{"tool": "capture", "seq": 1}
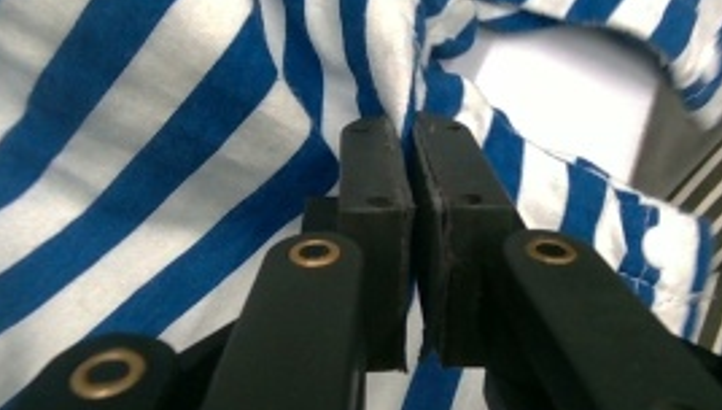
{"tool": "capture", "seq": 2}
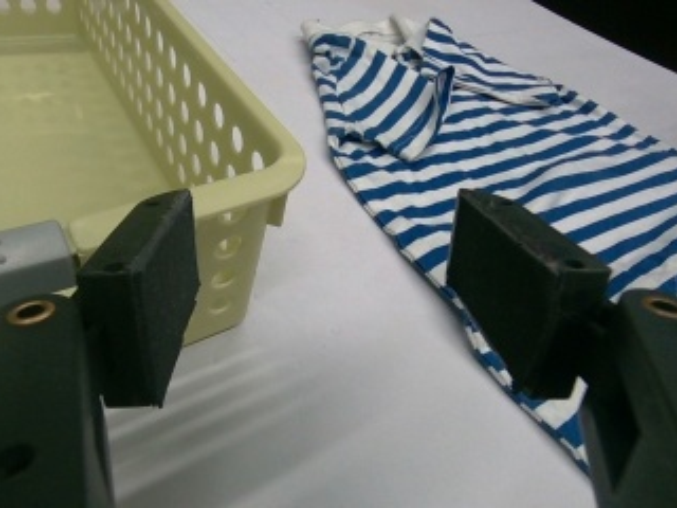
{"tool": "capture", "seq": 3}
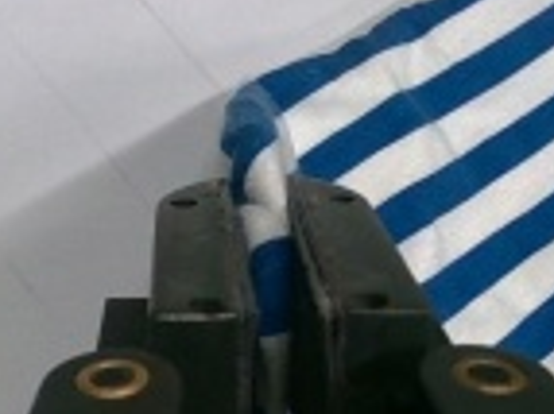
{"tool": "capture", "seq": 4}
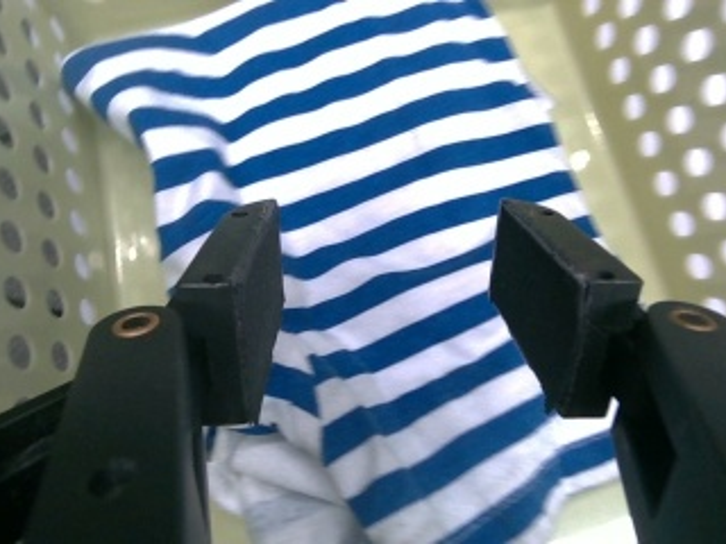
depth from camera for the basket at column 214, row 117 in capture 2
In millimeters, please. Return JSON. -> {"result_mm": 162}
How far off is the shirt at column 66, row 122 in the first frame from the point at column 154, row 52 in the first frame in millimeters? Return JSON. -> {"result_mm": 25}
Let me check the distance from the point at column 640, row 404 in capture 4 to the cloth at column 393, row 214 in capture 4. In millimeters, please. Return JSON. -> {"result_mm": 104}
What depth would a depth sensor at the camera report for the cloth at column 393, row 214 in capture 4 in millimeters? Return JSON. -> {"result_mm": 164}
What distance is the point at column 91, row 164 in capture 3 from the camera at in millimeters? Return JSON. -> {"result_mm": 171}
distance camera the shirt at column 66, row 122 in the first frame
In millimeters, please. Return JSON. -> {"result_mm": 123}
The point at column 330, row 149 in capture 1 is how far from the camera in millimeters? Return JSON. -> {"result_mm": 118}
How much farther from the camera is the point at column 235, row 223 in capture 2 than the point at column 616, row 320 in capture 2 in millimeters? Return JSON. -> {"result_mm": 55}
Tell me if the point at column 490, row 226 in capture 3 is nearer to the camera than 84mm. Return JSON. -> {"result": false}
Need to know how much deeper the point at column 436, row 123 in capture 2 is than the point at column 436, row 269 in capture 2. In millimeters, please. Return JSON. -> {"result_mm": 95}
